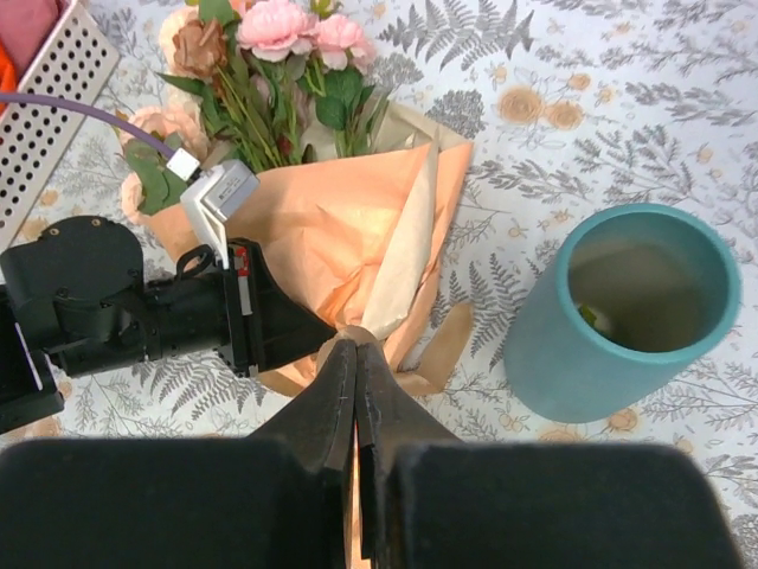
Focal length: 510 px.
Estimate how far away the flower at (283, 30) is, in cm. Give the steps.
Physical size ≈ 6.6 cm
Opposite edges: (237, 30), (313, 30)
Size in pixels = 313 - 237 = 76 px
Distance = focal length · physical size / size in pixels = 510 · 6.6 / 76 = 44.3 cm
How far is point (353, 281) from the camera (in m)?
0.42
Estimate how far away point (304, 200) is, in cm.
40.8
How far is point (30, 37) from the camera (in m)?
0.53
